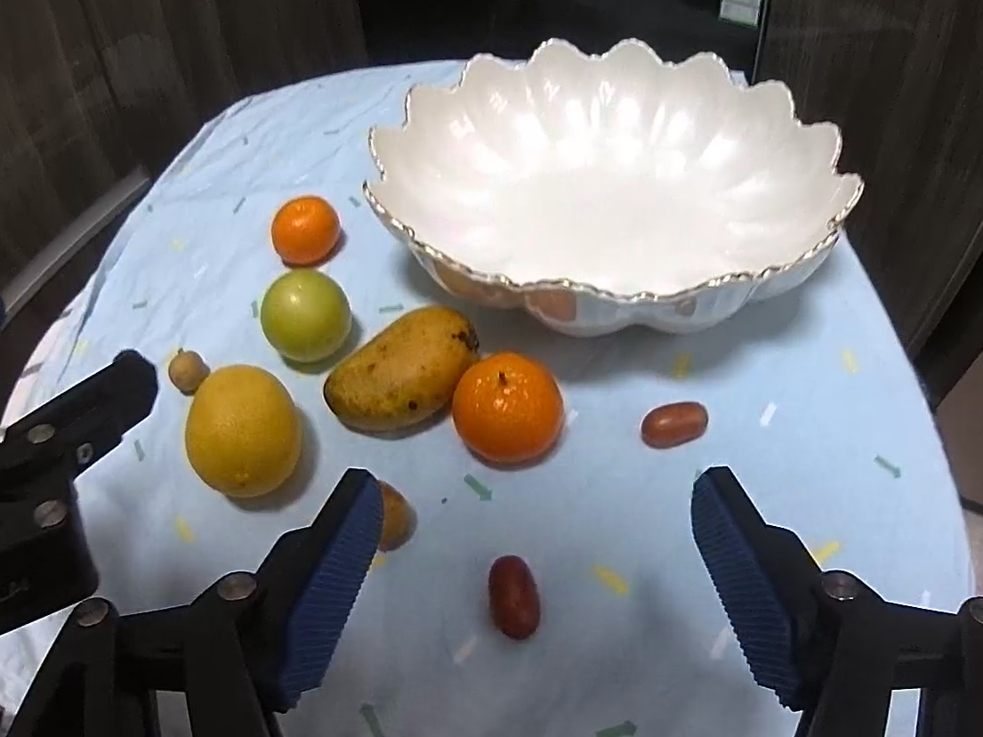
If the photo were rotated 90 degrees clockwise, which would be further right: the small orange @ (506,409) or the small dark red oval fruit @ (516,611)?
The small orange.
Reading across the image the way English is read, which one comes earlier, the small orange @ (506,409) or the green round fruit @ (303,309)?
The green round fruit.
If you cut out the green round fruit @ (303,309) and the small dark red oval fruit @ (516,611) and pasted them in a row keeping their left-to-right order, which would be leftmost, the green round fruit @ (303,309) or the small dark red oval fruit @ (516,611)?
The green round fruit.
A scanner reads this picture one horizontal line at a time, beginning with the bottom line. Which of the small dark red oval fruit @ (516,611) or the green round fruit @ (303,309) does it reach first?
The small dark red oval fruit.
